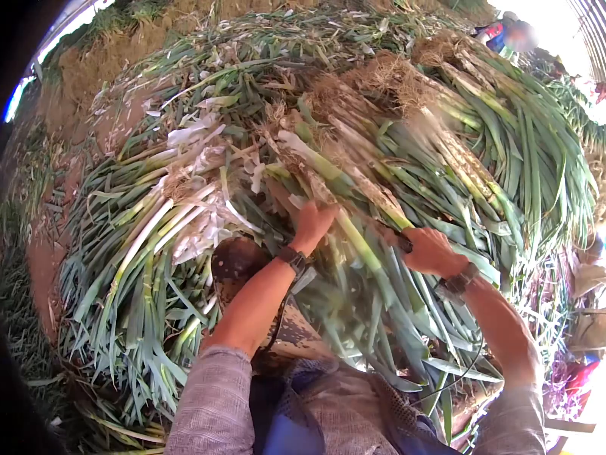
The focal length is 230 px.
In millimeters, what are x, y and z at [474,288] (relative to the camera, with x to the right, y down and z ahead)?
(268, 98, 286)

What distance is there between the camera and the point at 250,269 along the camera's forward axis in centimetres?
41.4

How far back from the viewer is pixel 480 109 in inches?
17.85

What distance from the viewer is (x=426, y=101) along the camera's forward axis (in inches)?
19.42

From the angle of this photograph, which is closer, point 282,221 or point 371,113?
point 371,113

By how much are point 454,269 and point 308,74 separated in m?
1.286

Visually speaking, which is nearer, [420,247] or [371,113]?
[420,247]

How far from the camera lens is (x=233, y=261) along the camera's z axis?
1.289 ft

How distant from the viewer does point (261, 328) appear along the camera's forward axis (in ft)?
1.154

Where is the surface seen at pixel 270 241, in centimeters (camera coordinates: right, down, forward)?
(-11.7, 4.9, 82.5)

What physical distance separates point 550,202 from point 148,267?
1.225 m

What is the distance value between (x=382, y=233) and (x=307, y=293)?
1.362 feet

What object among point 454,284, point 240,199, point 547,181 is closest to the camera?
point 454,284

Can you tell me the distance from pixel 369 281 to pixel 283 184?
0.326m

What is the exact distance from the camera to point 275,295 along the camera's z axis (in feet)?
1.269

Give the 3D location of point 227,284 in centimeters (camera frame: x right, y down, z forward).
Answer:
(-13.7, 10.0, 39.1)

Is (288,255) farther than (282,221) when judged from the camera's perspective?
No

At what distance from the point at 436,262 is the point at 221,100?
3.564ft

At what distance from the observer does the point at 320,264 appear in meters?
0.844

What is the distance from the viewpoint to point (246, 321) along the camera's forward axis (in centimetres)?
33.4

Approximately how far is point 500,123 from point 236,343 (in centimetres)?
80.5

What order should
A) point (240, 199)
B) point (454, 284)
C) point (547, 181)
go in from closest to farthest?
point (454, 284) < point (547, 181) < point (240, 199)

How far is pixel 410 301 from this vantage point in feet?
1.412
